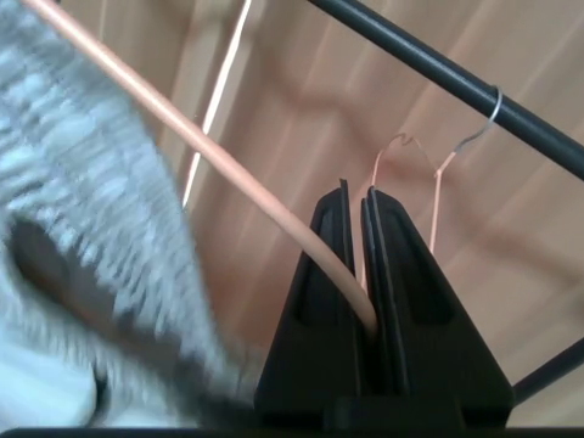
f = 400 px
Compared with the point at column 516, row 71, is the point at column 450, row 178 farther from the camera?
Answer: yes
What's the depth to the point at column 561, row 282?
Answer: roughly 0.579 metres
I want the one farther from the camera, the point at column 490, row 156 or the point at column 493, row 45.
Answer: the point at column 490, row 156
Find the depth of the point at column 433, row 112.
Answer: roughly 0.523 metres
